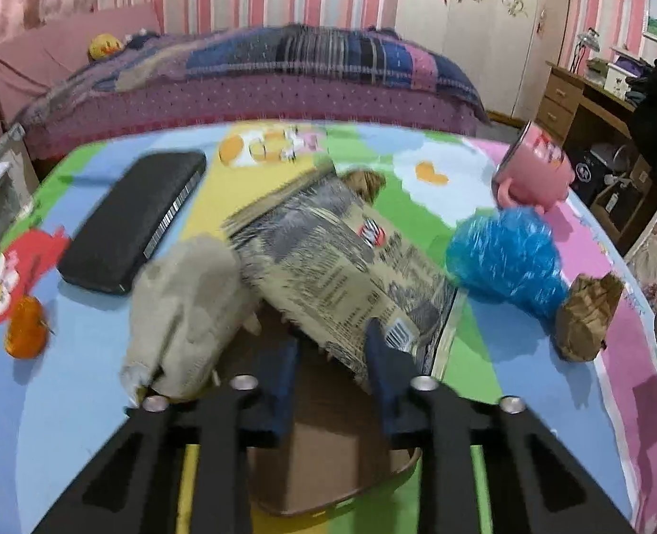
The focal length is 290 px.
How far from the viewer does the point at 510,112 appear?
78.89 inches

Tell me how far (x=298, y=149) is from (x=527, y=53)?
2750 millimetres

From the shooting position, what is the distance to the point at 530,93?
1.836m

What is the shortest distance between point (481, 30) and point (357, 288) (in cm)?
260.6

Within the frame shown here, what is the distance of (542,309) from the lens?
0.151 meters

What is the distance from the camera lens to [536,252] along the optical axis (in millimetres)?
137

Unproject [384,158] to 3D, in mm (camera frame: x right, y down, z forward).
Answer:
(54, -105, 268)

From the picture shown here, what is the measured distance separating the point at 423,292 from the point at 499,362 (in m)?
0.064

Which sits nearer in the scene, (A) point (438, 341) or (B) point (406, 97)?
(A) point (438, 341)

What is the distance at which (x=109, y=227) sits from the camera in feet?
0.567

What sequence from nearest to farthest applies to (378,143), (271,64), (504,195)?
1. (504,195)
2. (378,143)
3. (271,64)

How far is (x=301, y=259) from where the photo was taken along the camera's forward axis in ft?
0.425

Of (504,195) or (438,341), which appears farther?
(504,195)

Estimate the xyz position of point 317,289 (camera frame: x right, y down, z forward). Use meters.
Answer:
(-0.005, 0.009, 0.126)

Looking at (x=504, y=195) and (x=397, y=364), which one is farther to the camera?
(x=504, y=195)

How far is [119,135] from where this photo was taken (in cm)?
86.3

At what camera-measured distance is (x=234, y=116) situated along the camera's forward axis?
0.874 meters

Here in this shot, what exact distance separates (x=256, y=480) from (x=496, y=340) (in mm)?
148

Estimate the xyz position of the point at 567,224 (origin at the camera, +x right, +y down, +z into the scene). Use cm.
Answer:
(25.4, -4.3, 23.4)

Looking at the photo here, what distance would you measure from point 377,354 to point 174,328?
91 mm

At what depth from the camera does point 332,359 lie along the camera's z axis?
0.114 metres

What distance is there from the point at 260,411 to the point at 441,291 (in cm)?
12.4

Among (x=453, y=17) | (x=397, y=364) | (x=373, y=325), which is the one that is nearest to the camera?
(x=397, y=364)
